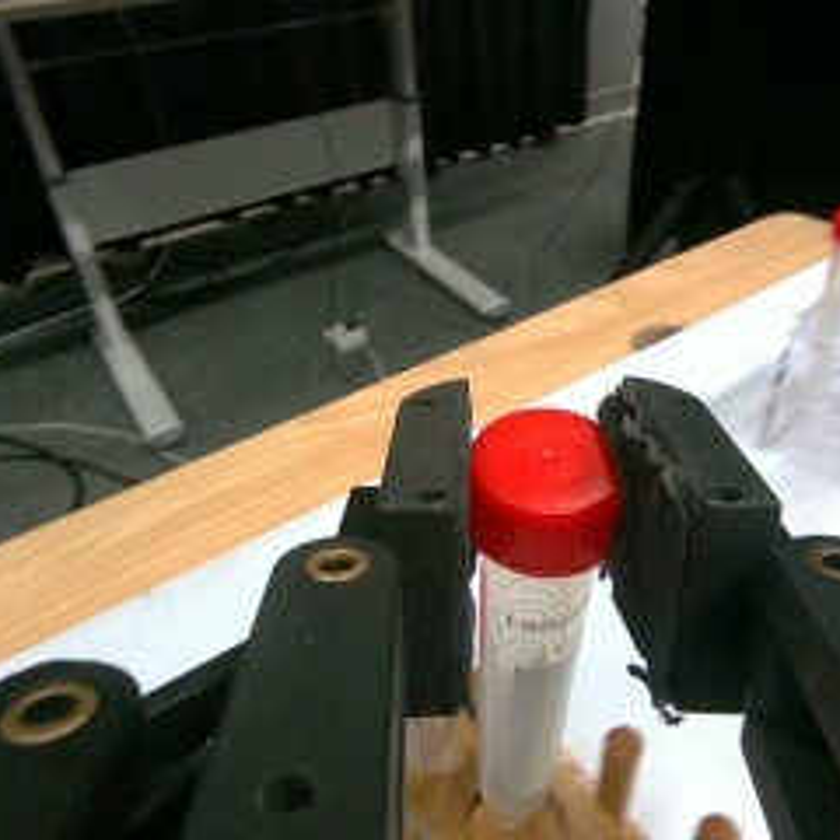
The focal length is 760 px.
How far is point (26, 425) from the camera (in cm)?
145.6
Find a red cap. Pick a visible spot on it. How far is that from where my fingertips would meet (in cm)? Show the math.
Where the fingertips would meet: at (537, 471), depth ≈ 11.4 cm
Red cap: at (547, 498), depth ≈ 8.1 cm
Ahead = object depth - fingertip depth = 8.1 - 11.4 = -3.3 cm
Right of the fingertips ≈ -0.2 cm
Down from the fingertips ≈ 0.1 cm
Distance = √(ahead² + right² + down²) = √((-3.3)² + (-0.2)² + 0.1²) = 3.3 cm
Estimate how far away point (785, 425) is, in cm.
38.4
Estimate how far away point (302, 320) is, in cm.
173.0
